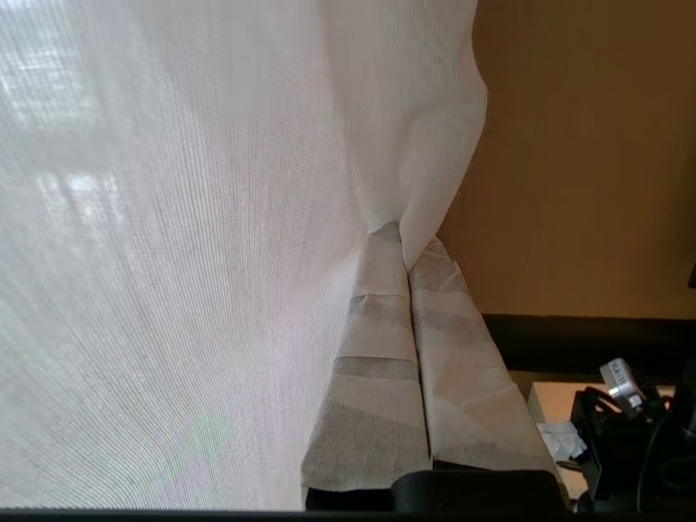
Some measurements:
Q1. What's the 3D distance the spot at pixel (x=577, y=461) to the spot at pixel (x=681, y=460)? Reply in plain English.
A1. Best guess: 0.093 metres.

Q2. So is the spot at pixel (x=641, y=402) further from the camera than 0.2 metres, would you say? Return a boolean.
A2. True

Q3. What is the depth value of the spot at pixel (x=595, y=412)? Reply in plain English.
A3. Roughly 0.477 metres.

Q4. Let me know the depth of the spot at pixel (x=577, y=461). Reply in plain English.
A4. I'd say 0.465 metres.

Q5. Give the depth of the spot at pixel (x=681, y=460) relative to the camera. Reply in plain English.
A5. I'd estimate 0.441 metres.

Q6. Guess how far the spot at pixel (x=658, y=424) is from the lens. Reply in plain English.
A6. I'd estimate 0.439 metres.

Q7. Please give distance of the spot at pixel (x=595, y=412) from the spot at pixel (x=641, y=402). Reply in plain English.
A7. approx 0.071 metres

